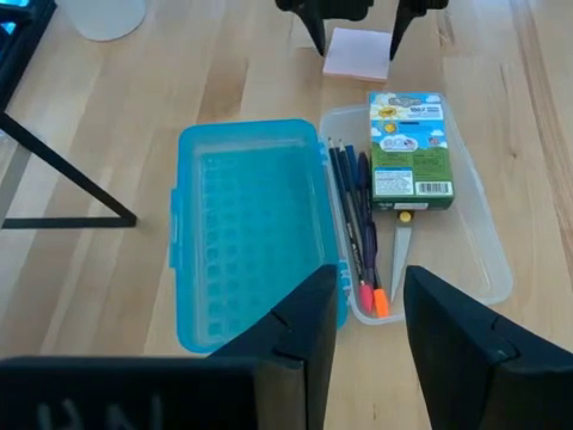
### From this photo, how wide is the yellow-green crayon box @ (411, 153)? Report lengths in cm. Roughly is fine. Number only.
7

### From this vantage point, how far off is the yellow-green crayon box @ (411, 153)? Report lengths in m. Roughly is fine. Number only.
0.36

